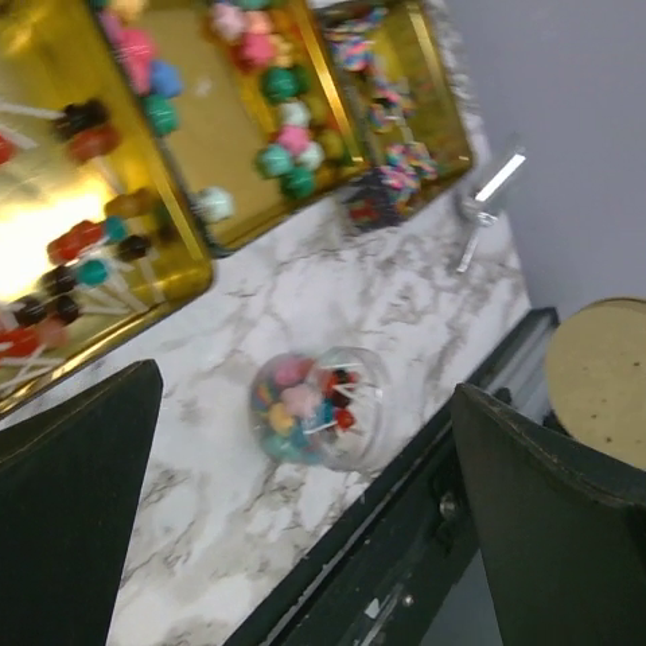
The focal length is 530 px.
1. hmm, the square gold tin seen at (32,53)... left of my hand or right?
Left.
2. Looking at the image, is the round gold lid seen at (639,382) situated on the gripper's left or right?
Right, I think.
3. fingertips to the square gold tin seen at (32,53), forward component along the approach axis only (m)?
It's 0.202 m.
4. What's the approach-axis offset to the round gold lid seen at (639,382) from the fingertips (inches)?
Still 2.0 in.
